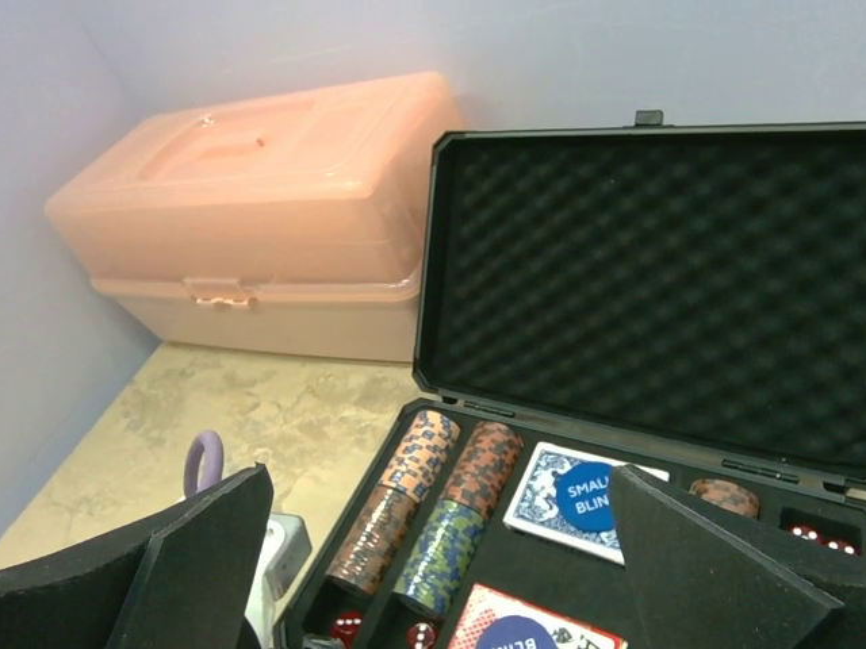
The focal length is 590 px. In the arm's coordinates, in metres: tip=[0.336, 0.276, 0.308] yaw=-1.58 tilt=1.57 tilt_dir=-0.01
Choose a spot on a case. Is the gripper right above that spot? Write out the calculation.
Case: pixel (241, 222)
Where the gripper would land: below the picture
Error right in the picture ≈ -0.206 m
Error up in the picture ≈ 0.357 m
Picture right, in the arm's axes = (cos(yaw), sin(yaw)) = (cos(-1.58), sin(-1.58)) = (-0.009, -1.000)
Picture up, in the arm's axes = (-sin(yaw), cos(yaw)) = (1.000, -0.009)
Move = error right × picture right + error up × picture up = -0.206 × (-0.009, -1.000) + 0.357 × (1.000, -0.009) = (0.359, 0.203) m
Target = tip + move = (0.336, 0.276) + (0.359, 0.203) = (0.695, 0.479) m
Distance to move = √(0.359² + 0.203²) = 0.412 m
Lined up (within 0.02 m)? 0.412 ≥ 0.02, so no
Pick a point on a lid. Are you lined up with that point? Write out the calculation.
Lid: pixel (684, 273)
Where the gripper would land: below the picture
Error right in the picture ≈ 0.124 m
Error up in the picture ≈ 0.235 m
Picture right, in the arm's axes = (cos(yaw), sin(yaw)) = (cos(-1.58), sin(-1.58)) = (-0.009, -1.000)
Picture up, in the arm's axes = (-sin(yaw), cos(yaw)) = (1.000, -0.009)
Move = error right × picture right + error up × picture up = 0.124 × (-0.009, -1.000) + 0.235 × (1.000, -0.009) = (0.234, -0.126) m
Target = tip + move = (0.336, 0.276) + (0.234, -0.126) = (0.570, 0.150) m
Distance to move = √(0.234² + (-0.126)²) = 0.266 m
Lined up (within 0.02 m)? 0.266 ≥ 0.02, so no
